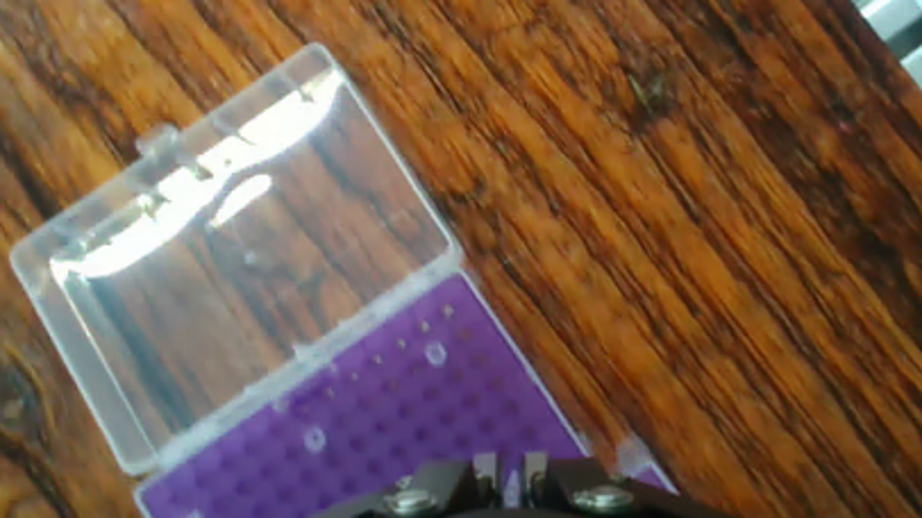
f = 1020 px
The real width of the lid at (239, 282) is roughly 0.127 meters.
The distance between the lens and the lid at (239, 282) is 0.359 meters.
